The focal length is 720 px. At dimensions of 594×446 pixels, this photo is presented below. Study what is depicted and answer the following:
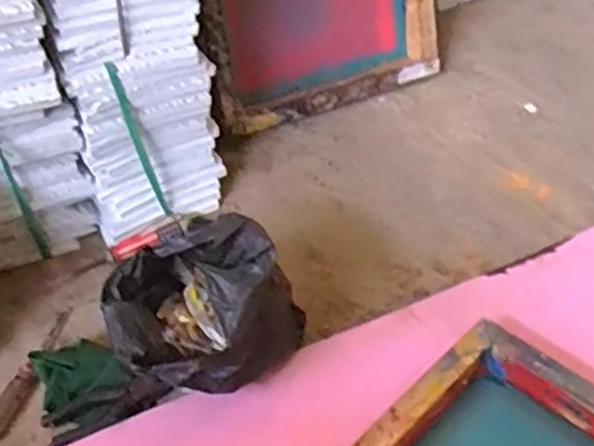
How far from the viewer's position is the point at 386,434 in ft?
2.172

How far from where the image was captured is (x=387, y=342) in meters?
0.752

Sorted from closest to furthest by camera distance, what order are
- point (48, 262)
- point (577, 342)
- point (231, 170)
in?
point (577, 342), point (48, 262), point (231, 170)

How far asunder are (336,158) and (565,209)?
30.5 cm

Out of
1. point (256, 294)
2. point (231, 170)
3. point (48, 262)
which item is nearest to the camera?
point (256, 294)

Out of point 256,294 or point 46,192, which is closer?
point 256,294

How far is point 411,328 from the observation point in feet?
2.501

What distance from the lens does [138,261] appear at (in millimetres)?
724

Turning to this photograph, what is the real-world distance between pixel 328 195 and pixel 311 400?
0.319 m

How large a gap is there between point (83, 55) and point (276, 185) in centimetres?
31.5

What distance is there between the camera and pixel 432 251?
85.9cm

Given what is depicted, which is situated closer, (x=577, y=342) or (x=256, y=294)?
(x=256, y=294)

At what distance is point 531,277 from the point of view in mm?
819

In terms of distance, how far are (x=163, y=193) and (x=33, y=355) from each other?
25.3 cm

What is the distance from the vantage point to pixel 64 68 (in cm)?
74.2

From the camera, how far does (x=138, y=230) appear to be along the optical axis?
0.889m

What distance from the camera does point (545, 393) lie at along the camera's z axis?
0.701 meters

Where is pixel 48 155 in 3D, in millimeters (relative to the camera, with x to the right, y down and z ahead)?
(-276, -75, 795)

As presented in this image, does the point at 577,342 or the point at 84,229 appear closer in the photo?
the point at 577,342

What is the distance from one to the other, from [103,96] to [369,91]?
1.409 ft

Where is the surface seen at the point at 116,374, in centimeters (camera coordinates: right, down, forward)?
(-18.8, 15.7, 74.6)

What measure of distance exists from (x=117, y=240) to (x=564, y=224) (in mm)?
556

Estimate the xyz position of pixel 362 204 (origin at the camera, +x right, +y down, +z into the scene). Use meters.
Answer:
(0.086, -0.024, 0.939)
